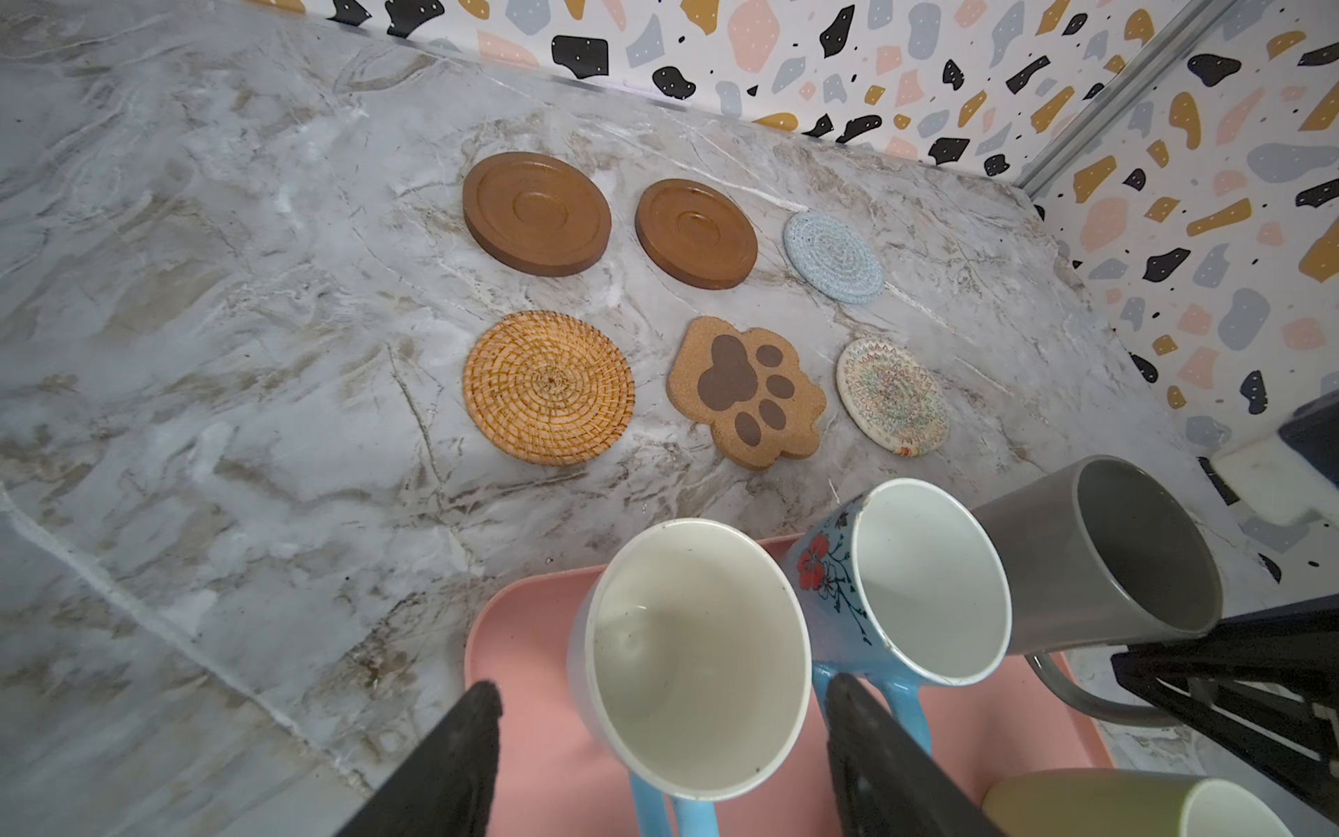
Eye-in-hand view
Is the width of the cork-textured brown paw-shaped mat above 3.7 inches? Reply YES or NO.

YES.

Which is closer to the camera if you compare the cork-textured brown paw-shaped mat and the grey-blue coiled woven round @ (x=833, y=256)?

cork-textured brown paw-shaped mat

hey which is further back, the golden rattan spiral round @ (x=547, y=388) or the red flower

golden rattan spiral round

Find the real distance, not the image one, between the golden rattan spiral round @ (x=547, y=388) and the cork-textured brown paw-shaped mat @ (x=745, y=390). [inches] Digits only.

5.5

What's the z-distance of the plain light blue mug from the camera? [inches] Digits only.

9.2

